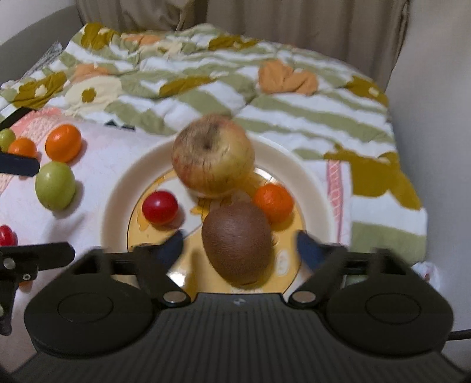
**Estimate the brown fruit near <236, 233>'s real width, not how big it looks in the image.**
About 1.9 inches.

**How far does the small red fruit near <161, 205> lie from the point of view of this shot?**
About 6.9 inches.

